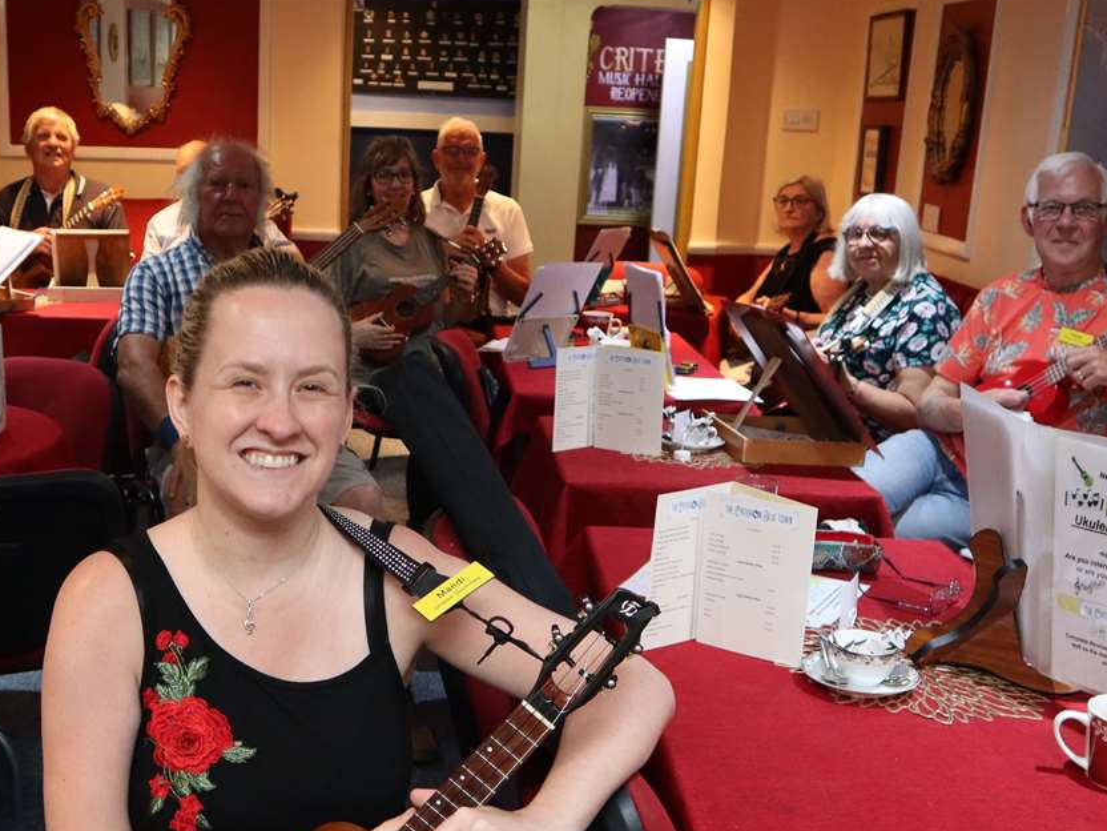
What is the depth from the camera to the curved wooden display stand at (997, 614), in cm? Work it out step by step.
Edge pixels: (979, 531), (1076, 692)
Actual size across the line of sight ≈ 27.5 cm
Apparent size = √((1076 − 979)² + (692 − 531)²) = 188 px
Focal length ≈ 1360 px
Distance = focal length × actual size / apparent size = 1360 × 27.5 / 188 = 198.9 cm
